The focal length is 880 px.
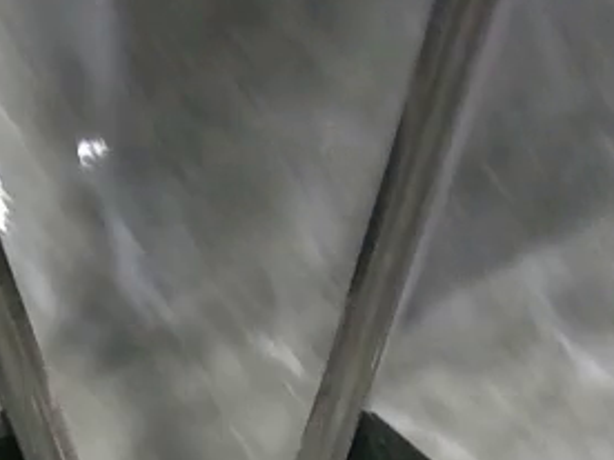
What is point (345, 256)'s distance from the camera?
0.481 feet

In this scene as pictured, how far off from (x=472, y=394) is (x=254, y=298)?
49 millimetres

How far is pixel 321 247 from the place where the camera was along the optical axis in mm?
145

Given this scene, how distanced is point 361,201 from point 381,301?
0.071ft

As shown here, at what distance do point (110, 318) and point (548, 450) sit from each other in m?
0.09

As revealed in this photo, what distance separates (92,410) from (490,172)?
8.5 centimetres

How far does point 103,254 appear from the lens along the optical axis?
5.57 inches

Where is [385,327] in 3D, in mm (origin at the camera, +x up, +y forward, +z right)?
(-18, 157, 14)

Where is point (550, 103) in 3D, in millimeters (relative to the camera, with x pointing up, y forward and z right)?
(18, 133, 35)

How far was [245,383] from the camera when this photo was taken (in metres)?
0.16

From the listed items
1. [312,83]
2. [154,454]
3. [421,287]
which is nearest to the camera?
[312,83]

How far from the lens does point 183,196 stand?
13.7 cm

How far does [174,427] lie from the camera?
16.8cm

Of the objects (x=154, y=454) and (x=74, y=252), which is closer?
(x=74, y=252)

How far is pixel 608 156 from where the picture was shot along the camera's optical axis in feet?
0.46

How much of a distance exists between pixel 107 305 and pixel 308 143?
0.148 ft

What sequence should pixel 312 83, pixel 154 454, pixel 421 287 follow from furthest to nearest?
1. pixel 154 454
2. pixel 421 287
3. pixel 312 83

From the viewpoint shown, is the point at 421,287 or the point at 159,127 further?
the point at 421,287

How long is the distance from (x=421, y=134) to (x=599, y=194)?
0.105 ft

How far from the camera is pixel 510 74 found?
0.13m

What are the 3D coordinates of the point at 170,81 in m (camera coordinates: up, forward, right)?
(0.021, 0.125, -0.020)

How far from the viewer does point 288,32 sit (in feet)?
0.40
